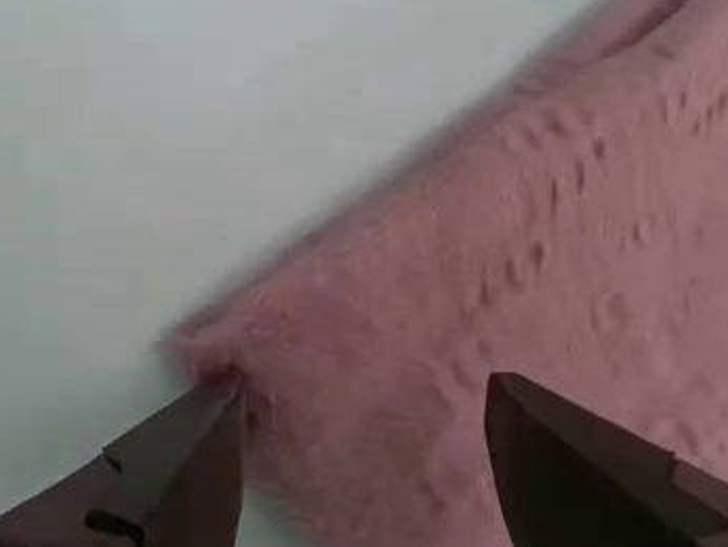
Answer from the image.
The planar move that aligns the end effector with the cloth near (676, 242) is 6.7cm right and 1.5cm up.
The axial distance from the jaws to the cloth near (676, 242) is 3.7cm.
